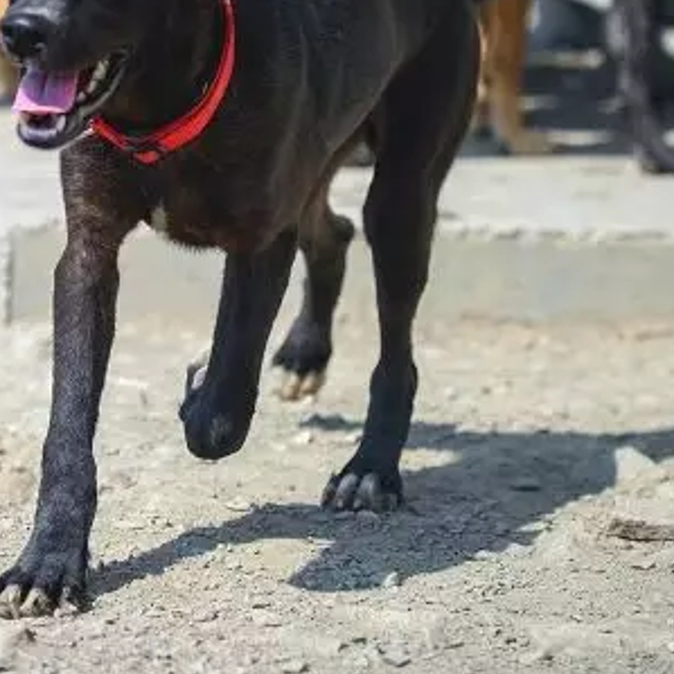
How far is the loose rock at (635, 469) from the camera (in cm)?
504.7
